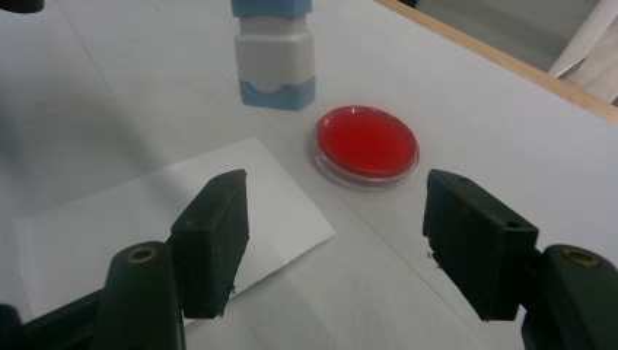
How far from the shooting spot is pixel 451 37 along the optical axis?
1.510 feet

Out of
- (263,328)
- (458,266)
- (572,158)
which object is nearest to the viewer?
(458,266)

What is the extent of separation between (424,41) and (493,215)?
0.381 meters

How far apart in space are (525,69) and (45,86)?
533 mm

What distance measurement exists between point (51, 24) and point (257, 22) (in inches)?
13.75

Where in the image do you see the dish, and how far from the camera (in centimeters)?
(365, 143), 23.1 centimeters

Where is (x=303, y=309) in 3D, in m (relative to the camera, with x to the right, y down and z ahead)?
(-0.002, 0.068, 0.159)

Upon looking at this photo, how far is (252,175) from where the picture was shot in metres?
0.215

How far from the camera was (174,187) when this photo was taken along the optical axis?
0.201m

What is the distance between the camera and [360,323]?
0.519 feet

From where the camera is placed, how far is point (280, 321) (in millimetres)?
154

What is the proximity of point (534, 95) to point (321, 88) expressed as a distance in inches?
8.92

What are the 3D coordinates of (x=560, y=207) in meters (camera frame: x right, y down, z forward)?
(0.181, 0.024, 0.226)

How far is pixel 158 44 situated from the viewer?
1.052ft

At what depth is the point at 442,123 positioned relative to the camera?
0.280 m

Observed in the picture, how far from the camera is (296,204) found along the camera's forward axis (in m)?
0.202

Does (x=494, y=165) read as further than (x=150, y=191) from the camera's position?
Yes

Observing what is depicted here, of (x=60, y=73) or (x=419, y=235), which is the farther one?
(x=60, y=73)
